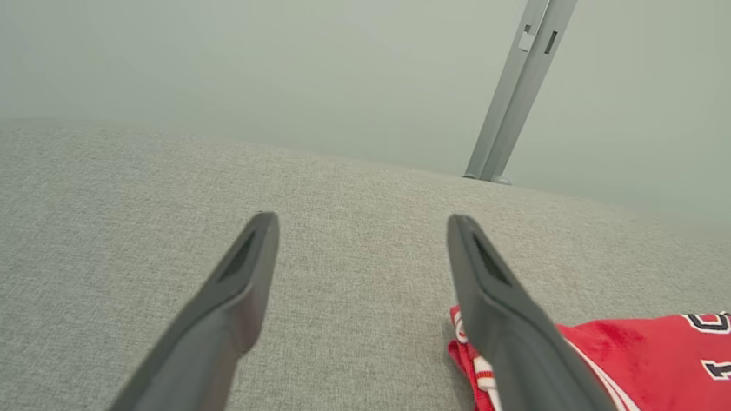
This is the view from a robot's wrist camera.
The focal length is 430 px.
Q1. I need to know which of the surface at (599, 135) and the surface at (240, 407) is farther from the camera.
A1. the surface at (599, 135)

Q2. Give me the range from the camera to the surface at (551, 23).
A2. around 658 mm

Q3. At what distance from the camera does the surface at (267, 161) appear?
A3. around 401 mm

